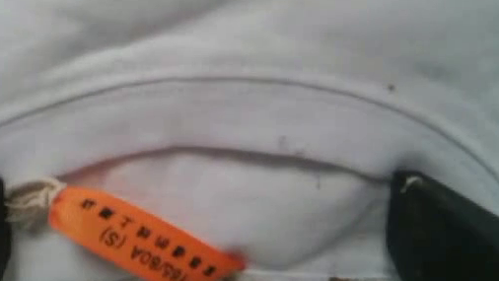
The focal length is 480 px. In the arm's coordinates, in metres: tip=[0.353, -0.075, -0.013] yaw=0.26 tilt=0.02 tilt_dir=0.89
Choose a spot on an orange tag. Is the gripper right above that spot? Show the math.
Orange tag: pixel (139, 240)
Going straight down, the gripper lands at: (197, 208)
Offset right in the picture ≈ -0.014 m
Offset up in the picture ≈ -0.001 m
Picture right, in the arm's axes = (cos(yaw), sin(yaw)) = (cos(0.26), sin(0.26)) = (0.966, 0.257)
Picture up, in the arm's axes = (-sin(yaw), cos(yaw)) = (-0.257, 0.966)
Move = offset right · picture right + offset up · picture up = -0.014 · (0.966, 0.257) + (-0.001) · (-0.257, 0.966) = (-0.013, -0.005) m
New position = tip + move = (0.353, -0.075) + (-0.013, -0.005) = (0.340, -0.080) m
Length of the move = √((-0.013)² + (-0.005)²) = 0.014 m
Lined up (within 0.02 m)? 0.014 < 0.02, so yes
